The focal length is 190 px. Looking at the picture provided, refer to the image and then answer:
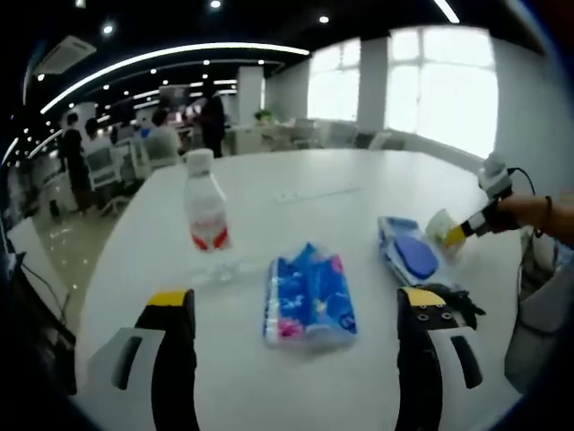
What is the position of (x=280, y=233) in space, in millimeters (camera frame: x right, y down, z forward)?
(-27, 41, 356)

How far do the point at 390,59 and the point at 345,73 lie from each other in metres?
1.083

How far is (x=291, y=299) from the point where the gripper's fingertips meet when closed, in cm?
10.3

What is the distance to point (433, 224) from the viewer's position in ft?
1.015

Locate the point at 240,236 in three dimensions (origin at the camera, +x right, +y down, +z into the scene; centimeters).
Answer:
(-10.0, 4.7, 34.1)

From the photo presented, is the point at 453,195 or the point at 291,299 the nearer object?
the point at 291,299

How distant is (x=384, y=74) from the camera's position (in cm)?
213.1

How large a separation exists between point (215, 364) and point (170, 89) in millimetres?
3270

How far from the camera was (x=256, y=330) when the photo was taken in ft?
0.601

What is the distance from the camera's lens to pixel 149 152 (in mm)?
1676

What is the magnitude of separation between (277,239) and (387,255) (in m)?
0.189

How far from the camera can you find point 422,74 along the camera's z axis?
159.2 centimetres

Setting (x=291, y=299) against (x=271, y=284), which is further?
(x=271, y=284)

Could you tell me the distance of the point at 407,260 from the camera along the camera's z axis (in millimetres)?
246

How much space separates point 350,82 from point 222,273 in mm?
3727

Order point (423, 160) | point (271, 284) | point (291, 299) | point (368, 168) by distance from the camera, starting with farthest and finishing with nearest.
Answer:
point (423, 160)
point (368, 168)
point (271, 284)
point (291, 299)

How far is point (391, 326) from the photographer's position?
181 millimetres

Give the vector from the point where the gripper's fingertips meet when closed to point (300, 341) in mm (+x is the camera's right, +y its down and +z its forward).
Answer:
(8, 88, 43)

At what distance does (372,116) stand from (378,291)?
312.1 cm

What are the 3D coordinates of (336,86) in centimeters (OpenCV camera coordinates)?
(84.1, -247.7, 315.9)

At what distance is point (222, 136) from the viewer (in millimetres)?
2295

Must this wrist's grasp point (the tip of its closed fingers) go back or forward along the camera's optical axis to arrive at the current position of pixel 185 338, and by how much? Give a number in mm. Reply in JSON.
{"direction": "back", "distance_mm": 67}

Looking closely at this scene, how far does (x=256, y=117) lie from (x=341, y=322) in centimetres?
362.0

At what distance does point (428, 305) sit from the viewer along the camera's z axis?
70 mm

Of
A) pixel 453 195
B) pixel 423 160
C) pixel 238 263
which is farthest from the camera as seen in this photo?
pixel 423 160

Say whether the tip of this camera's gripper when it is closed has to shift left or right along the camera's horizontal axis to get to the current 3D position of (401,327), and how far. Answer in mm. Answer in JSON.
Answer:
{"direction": "right", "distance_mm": 55}

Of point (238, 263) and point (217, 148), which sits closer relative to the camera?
point (238, 263)
